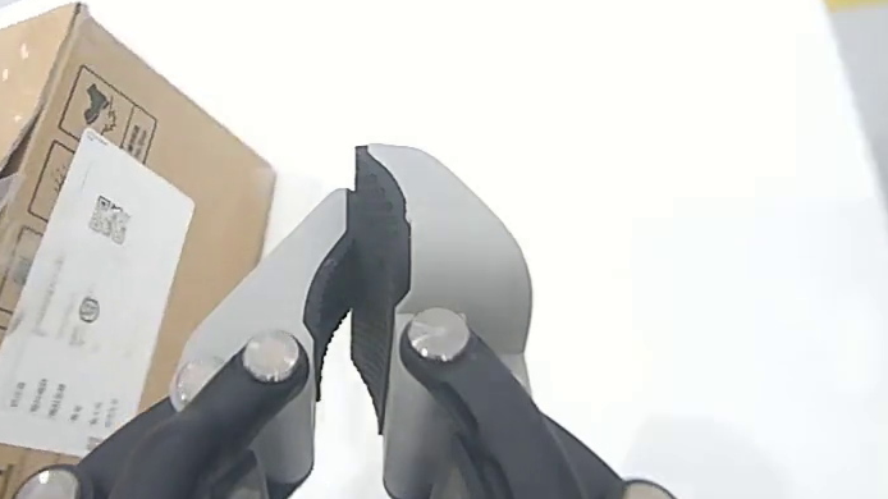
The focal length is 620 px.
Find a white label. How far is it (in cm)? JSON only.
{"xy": [76, 351], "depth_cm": 24.9}
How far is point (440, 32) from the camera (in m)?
0.384
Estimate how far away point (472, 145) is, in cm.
33.9
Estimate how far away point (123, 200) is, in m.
0.276
